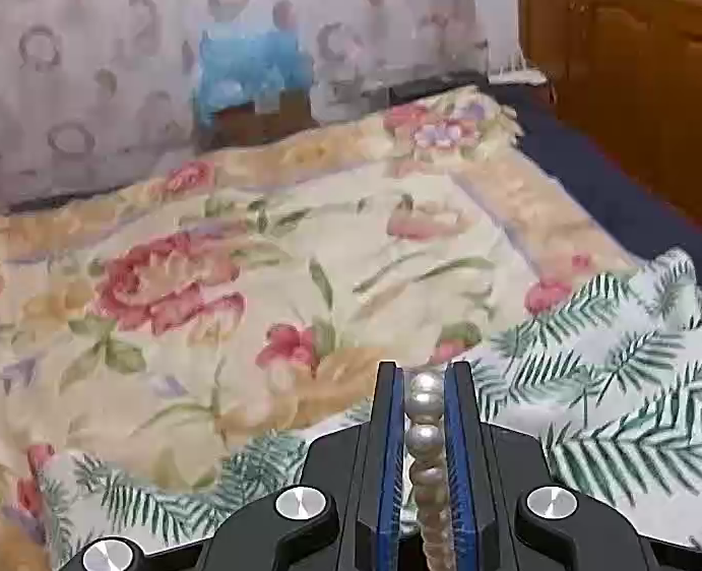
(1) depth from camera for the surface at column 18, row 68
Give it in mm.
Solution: 1674 millimeters
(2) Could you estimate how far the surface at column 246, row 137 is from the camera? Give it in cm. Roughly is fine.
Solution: 175 centimeters
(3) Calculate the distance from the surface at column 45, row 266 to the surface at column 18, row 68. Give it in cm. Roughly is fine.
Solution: 93 centimeters
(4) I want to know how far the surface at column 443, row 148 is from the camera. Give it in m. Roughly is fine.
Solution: 1.28 meters
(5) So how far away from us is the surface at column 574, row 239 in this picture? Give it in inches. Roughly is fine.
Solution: 39 inches
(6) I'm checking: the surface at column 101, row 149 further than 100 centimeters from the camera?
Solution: yes
